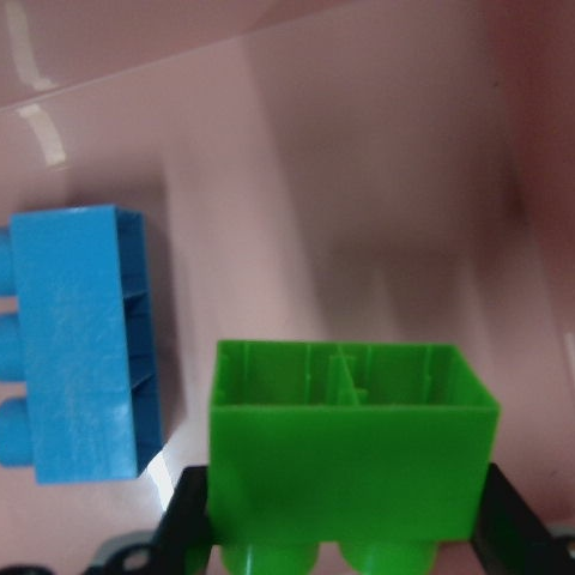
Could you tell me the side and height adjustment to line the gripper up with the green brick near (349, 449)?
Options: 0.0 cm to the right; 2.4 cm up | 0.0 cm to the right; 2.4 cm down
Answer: 0.0 cm to the right; 2.4 cm up
